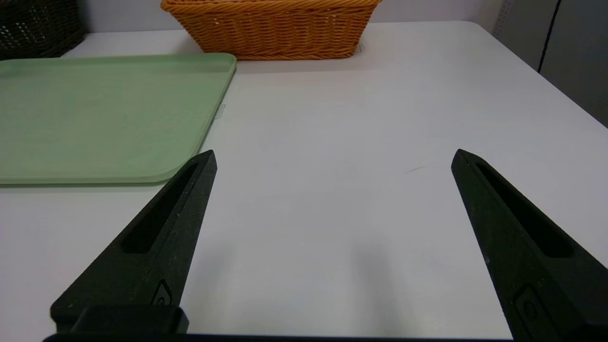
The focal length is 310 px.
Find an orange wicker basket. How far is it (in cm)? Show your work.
Location: (252, 29)
Edge pixels: (185, 29), (363, 29)
Apparent span = 363 - 185 = 178 px
True span ≈ 24.4 cm
Distance from the camera = focal length * true span / apparent span = 310 * 24.4 / 178 = 42.5 cm
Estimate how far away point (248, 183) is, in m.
0.263
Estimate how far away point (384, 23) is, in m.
0.566
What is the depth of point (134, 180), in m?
0.266
